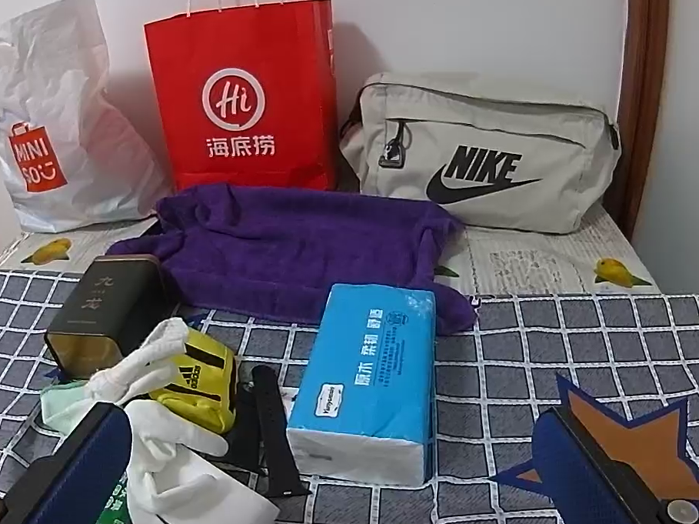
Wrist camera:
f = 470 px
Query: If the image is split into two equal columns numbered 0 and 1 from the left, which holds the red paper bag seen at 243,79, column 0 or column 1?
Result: column 0
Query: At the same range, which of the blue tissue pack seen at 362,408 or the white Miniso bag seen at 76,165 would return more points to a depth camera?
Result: the white Miniso bag
